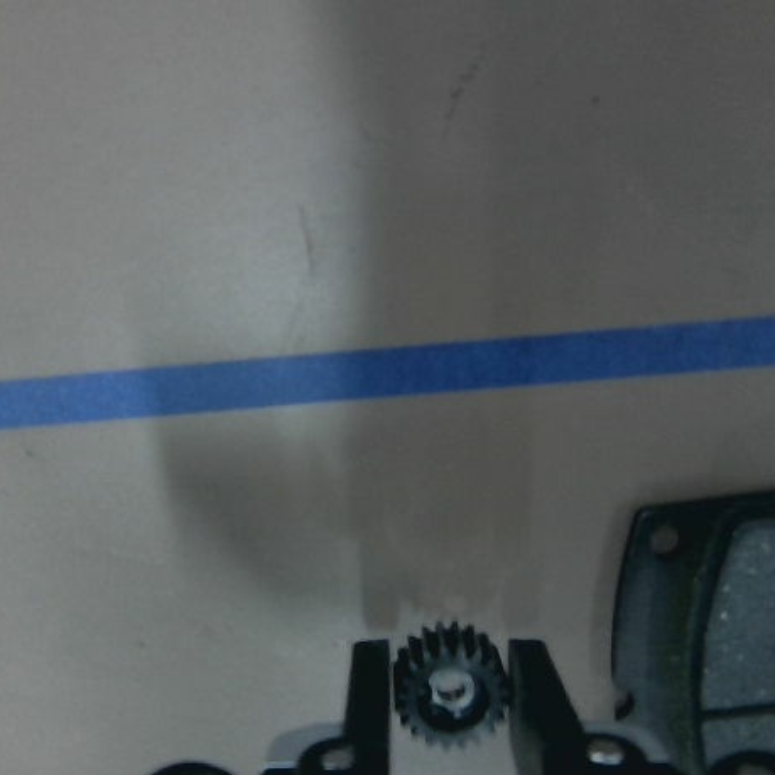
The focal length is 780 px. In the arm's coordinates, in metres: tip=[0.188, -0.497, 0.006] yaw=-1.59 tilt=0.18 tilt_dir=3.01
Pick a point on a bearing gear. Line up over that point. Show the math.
Bearing gear: at (451, 684)
Where the gripper would land: (448, 688)
Error right in the image: about 0.000 m
Error up in the image: about 0.007 m
Image right, in the arm's axes = (cos(yaw), sin(yaw)) = (cos(-1.59), sin(-1.59)) = (-0.019, -1.000)
Image up, in the arm's axes = (-sin(yaw), cos(yaw)) = (1.000, -0.019)
Move = error right * image right + error up * image up = 0.000 * (-0.019, -1.000) + 0.007 * (1.000, -0.019) = (0.007, 0.000) m
Goal = tip + move = (0.188, -0.497) + (0.007, 0.000) = (0.195, -0.497) m
Distance to move = sqrt(0.007^2 + 0.000^2) = 0.007 m
Lined up already (within 0.02 m)? 0.007 < 0.02, so yes
